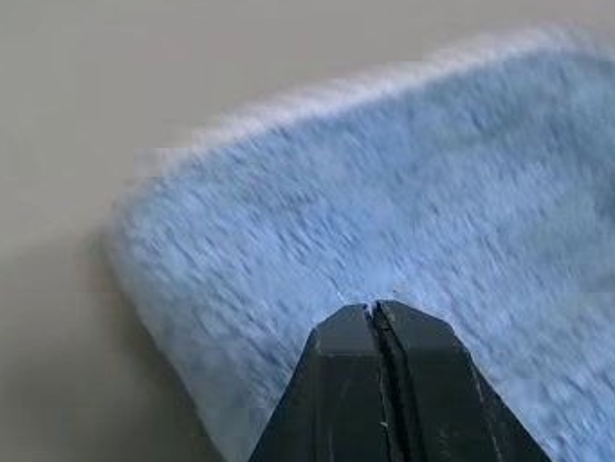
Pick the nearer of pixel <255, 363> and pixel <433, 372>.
pixel <433, 372>
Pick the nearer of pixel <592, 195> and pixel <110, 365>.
pixel <110, 365>
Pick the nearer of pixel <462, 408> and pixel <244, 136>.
pixel <462, 408>
